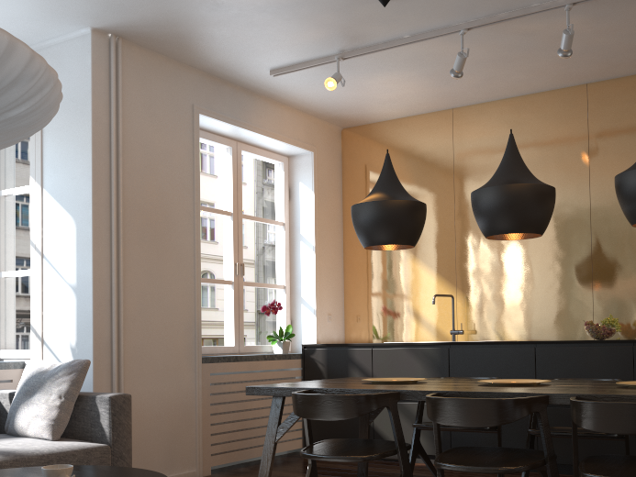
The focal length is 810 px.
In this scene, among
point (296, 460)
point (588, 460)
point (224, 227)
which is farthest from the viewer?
point (224, 227)

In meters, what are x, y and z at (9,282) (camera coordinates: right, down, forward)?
(-11.53, 1.67, 30.21)

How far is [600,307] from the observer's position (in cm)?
592

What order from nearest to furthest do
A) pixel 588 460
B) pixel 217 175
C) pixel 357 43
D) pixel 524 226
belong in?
pixel 588 460 < pixel 524 226 < pixel 357 43 < pixel 217 175

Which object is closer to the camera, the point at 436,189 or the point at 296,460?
the point at 296,460

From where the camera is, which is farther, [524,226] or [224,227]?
[224,227]

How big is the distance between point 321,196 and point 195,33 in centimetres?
223

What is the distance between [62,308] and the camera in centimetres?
488

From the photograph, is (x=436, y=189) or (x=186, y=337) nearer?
(x=186, y=337)

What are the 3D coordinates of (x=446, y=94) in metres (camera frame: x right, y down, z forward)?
(0.99, -1.10, 6.38)

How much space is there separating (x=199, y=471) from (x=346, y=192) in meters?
2.92

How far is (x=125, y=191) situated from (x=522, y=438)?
3078 millimetres

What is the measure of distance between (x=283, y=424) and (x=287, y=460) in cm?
210

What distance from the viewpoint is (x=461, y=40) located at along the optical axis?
5033 mm

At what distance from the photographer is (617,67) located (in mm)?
5817

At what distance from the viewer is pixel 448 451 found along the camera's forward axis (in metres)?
3.57

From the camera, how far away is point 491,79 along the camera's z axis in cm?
603

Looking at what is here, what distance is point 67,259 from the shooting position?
4895mm

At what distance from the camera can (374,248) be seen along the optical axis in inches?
180

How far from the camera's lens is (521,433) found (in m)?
5.43

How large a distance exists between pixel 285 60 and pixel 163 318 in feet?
6.25

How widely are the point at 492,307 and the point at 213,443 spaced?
2.43 m

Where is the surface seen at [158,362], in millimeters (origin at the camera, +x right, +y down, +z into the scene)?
(-1023, 795, 5140)
